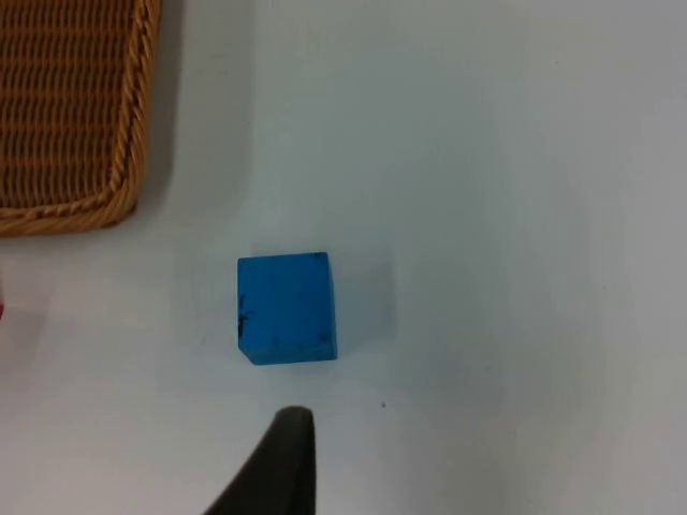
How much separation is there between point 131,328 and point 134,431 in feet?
0.200

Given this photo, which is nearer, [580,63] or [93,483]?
[93,483]

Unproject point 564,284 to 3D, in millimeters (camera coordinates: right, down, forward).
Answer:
(131, 5, 390)

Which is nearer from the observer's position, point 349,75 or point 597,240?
point 597,240

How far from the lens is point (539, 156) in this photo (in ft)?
1.371

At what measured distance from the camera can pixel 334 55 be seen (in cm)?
45.1

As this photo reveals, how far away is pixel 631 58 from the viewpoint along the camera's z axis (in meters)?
0.438

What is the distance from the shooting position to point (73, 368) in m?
0.388

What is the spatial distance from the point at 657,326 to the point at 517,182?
11.7 cm

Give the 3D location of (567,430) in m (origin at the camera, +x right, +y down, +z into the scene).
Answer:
(0.124, 0.085, 0.363)

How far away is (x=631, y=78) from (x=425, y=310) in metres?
0.210

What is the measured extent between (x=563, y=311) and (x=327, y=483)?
167 mm

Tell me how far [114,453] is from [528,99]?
0.336 meters

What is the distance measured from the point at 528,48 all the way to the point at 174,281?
0.280 metres

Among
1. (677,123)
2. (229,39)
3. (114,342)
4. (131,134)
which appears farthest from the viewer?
(229,39)

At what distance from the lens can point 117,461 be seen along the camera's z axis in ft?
1.212

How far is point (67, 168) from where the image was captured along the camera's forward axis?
415 mm

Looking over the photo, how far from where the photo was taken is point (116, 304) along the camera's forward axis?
400 millimetres

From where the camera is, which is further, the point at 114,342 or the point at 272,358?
the point at 114,342

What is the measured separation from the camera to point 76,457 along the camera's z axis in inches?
14.62

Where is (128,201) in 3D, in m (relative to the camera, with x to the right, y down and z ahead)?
(-0.117, -0.041, 0.359)

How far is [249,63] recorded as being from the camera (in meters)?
0.452

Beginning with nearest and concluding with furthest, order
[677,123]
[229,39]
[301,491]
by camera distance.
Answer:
[301,491], [677,123], [229,39]
